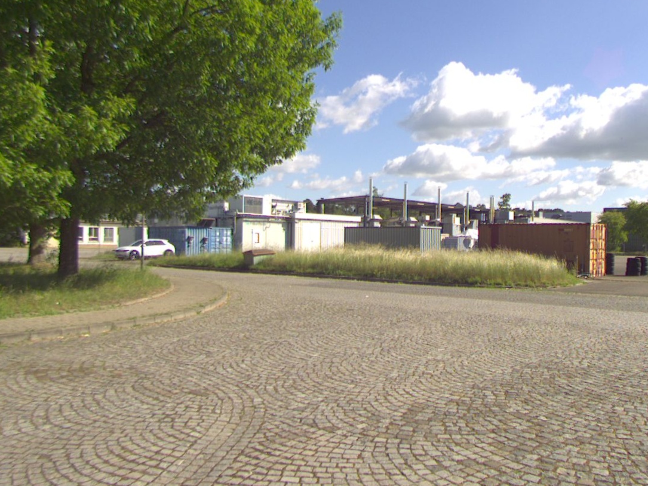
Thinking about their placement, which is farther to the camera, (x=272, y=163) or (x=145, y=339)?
(x=272, y=163)

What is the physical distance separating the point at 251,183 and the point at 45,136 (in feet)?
27.6

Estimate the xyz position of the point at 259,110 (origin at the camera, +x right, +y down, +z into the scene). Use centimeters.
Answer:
(-154, -307, 1441)

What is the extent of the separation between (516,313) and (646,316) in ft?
8.56

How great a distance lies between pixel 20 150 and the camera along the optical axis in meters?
9.80

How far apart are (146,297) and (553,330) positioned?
364 inches

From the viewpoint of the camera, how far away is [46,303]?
11.6 meters

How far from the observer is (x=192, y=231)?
5038cm

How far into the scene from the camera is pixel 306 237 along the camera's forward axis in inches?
2328

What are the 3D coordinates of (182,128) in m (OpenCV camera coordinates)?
(-2.90, -2.27, 12.41)

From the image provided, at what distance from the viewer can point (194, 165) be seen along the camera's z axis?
1345 cm

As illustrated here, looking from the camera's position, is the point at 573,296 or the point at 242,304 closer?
the point at 242,304

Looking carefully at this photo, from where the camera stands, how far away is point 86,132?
1038 centimetres

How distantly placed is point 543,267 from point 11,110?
2016 centimetres

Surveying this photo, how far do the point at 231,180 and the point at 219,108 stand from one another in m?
2.86

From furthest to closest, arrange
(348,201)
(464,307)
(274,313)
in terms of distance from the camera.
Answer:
(348,201), (464,307), (274,313)

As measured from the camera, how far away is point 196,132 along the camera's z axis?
12941 mm

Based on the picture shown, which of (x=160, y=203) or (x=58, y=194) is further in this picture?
(x=160, y=203)

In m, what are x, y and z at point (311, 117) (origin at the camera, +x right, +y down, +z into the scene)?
(-0.30, -3.11, 15.31)

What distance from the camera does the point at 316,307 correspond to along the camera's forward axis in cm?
1387

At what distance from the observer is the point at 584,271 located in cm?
2732

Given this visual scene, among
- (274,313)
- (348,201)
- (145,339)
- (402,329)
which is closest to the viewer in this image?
(145,339)

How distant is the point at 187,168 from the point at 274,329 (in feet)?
15.5
